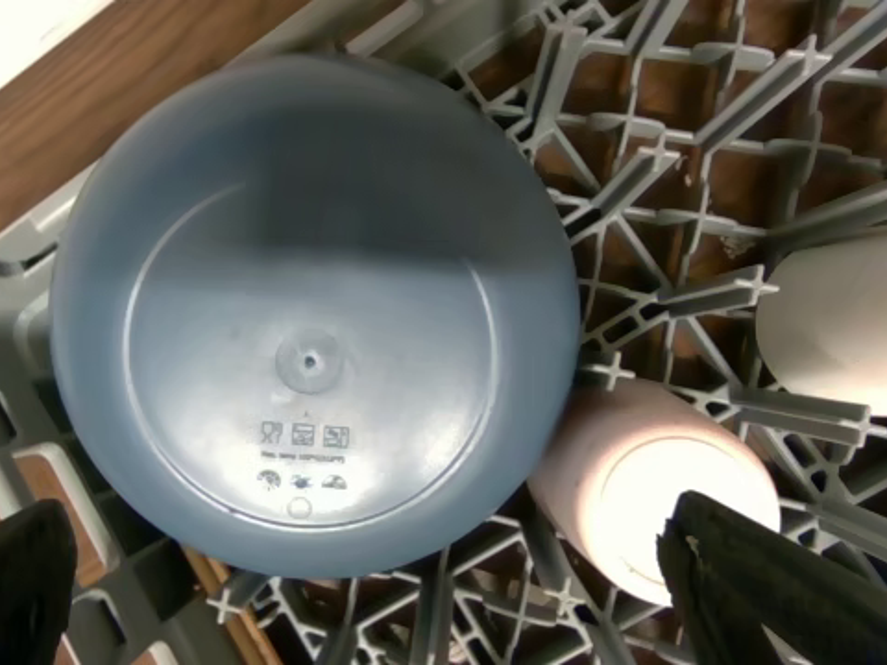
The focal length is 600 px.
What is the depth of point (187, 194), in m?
0.181
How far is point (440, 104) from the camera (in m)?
0.188
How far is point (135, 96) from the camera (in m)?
0.337
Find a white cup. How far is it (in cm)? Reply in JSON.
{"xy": [642, 451], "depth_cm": 17.8}
